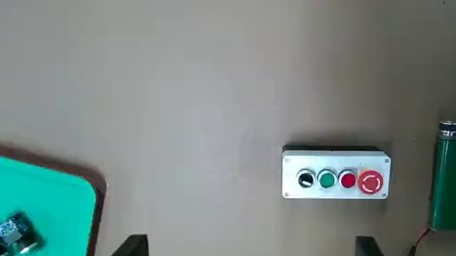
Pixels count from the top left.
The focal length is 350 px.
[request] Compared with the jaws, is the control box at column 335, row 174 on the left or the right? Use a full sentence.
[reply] Relative to the gripper, the control box at column 335, row 174 is on the right.
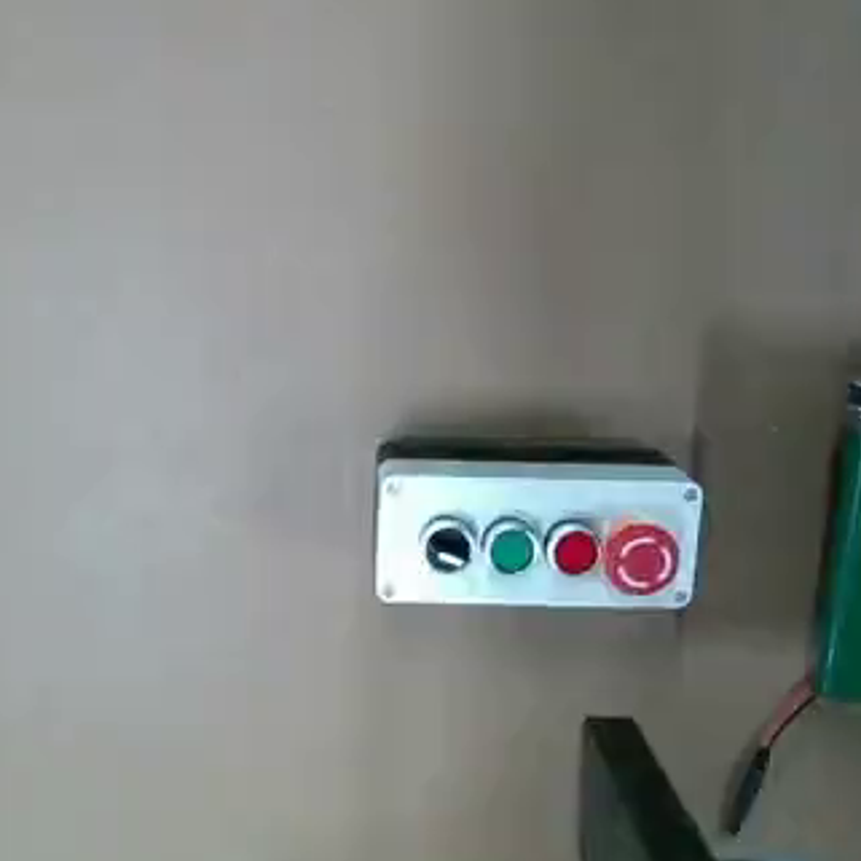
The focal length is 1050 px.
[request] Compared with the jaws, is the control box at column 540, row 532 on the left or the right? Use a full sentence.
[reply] Relative to the gripper, the control box is on the right.
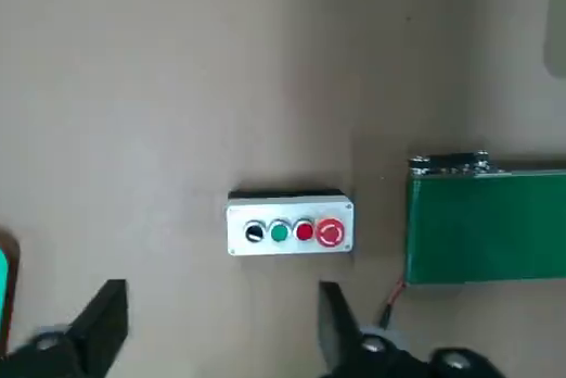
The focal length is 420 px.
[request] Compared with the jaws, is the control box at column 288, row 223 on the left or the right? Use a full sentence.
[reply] Relative to the gripper, the control box is on the right.
